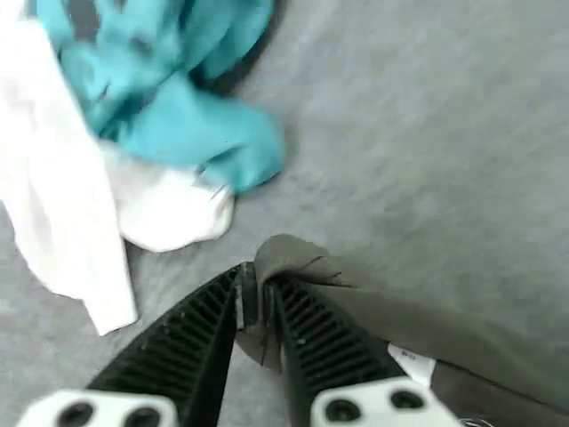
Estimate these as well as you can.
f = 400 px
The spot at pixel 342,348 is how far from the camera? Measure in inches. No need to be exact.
I'd say 4 inches.
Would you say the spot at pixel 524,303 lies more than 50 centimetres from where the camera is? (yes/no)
No.
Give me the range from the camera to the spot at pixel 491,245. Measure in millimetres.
About 271 millimetres from the camera.
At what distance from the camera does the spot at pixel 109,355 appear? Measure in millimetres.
254 millimetres or so.
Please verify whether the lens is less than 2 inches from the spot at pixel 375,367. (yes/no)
No.
